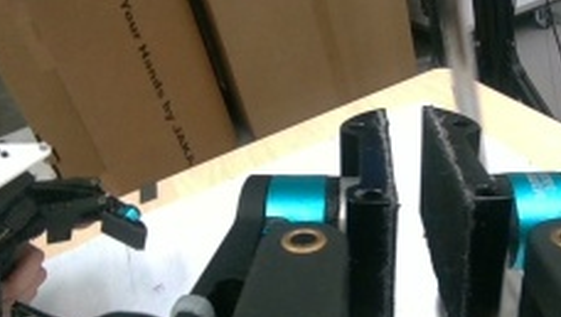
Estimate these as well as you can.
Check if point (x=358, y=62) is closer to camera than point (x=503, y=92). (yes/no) no
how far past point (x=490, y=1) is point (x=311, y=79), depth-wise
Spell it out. sixty-six centimetres
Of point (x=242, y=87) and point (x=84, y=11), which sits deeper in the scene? point (x=242, y=87)
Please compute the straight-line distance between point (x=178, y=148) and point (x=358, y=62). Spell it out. seventy-seven centimetres
